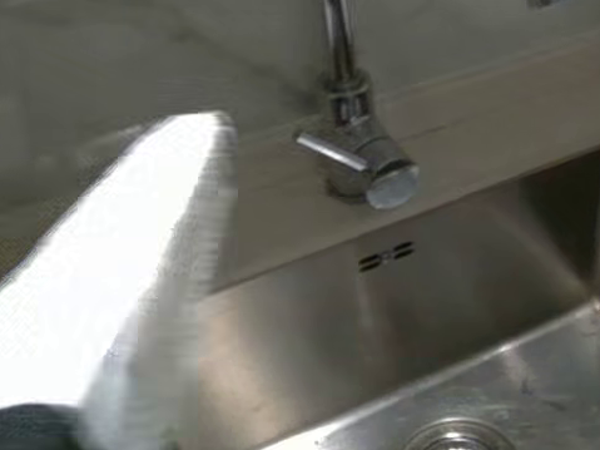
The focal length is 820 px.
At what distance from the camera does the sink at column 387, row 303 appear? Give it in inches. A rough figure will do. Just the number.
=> 28
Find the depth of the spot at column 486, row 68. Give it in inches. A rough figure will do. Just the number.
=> 29
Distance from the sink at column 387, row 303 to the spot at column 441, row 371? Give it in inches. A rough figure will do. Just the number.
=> 5
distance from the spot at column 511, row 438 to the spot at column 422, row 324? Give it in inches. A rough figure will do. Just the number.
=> 5
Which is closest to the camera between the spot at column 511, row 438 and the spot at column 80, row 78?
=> spot at column 80, row 78
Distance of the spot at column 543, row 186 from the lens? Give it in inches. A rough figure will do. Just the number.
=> 28
